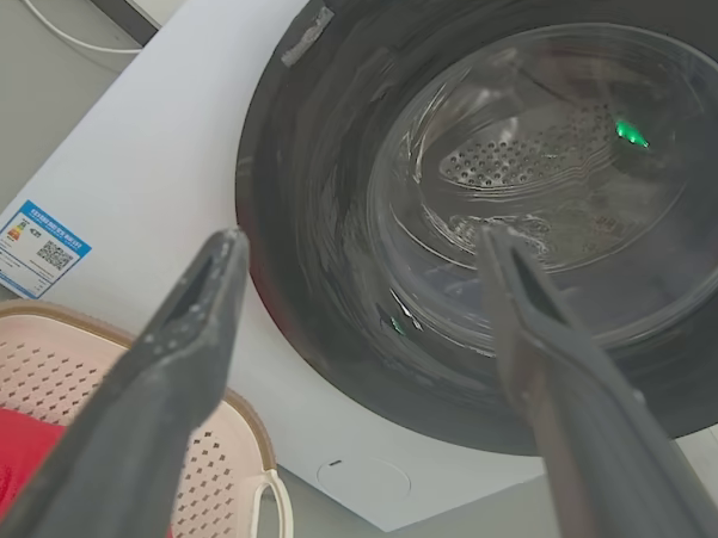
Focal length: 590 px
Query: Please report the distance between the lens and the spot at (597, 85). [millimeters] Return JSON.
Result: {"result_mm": 439}
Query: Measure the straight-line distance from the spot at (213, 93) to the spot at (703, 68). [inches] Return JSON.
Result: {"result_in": 14.3}
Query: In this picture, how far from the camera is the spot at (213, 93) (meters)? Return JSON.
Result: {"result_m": 0.453}
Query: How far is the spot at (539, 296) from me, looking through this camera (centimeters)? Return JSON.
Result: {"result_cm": 8.8}
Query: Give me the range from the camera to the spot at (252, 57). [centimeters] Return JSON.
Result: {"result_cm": 42.8}
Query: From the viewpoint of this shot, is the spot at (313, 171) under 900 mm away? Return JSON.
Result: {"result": true}
